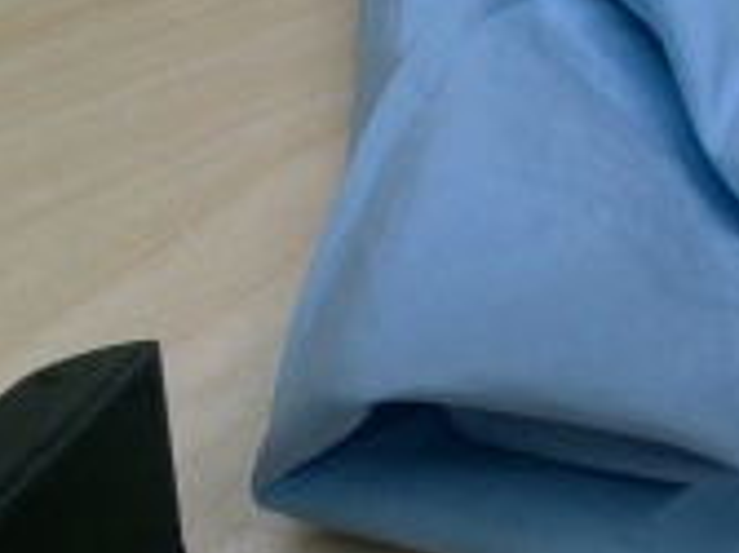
Question: closer one? point 276,338 / point 342,77
Tell me briefly.
Answer: Comparing point 276,338 and point 342,77, the smaller distance from the camera belongs to point 276,338.

Question: What's the distance to point 590,546 from the camera position (cm)? Round it. Tell me briefly.
Answer: The estimated depth of point 590,546 from the camera is 11 centimetres.

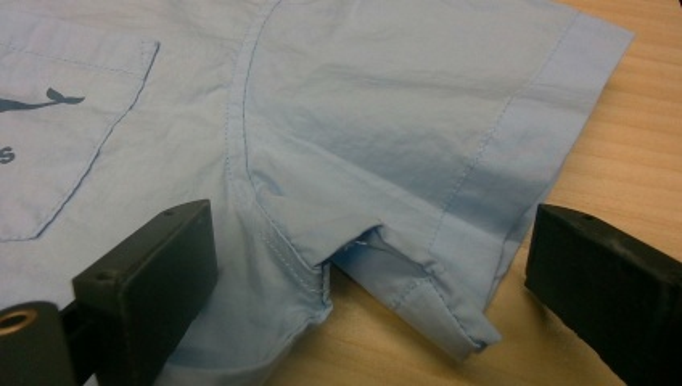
Question: closer one? point 349,370 / point 647,143
Tell me briefly.
Answer: Comparing point 349,370 and point 647,143, the smaller distance from the camera belongs to point 349,370.

Question: What's the distance to point 160,63 from the camera position (cm)? Round it. Tell me briefly.
Answer: The estimated depth of point 160,63 from the camera is 14 centimetres.

